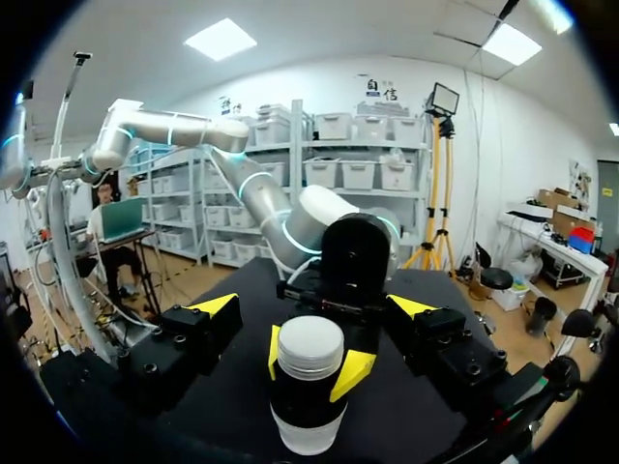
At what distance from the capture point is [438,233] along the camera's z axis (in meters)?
1.68

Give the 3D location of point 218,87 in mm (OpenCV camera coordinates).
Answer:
(-1417, -2074, 2233)

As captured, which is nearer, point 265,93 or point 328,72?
point 328,72

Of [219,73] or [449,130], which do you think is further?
[219,73]

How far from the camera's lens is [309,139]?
2.00 meters

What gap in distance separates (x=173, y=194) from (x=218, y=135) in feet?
7.55

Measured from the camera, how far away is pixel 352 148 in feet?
5.99

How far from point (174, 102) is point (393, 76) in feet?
11.55

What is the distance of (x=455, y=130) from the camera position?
165.2 cm

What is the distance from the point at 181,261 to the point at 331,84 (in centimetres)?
291.0

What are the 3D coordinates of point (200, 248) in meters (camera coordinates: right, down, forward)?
(-1.422, 0.264, 2.268)

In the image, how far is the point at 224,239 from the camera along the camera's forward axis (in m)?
2.23

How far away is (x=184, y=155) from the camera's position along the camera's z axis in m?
2.10

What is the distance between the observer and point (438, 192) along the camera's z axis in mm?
1839

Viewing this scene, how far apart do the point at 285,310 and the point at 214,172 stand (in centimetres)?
203.0

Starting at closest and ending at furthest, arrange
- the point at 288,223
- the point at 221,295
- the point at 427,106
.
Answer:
the point at 288,223
the point at 221,295
the point at 427,106

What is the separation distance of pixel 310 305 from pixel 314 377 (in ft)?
0.31

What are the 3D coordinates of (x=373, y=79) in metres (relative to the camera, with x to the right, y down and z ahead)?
(0.670, -1.663, 1.773)

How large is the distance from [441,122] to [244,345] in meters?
1.99

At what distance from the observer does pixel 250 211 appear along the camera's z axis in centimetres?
45.7

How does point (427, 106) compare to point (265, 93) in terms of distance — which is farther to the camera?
point (265, 93)

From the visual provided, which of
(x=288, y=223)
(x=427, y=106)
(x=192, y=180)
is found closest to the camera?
(x=288, y=223)

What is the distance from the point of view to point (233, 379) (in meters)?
0.23
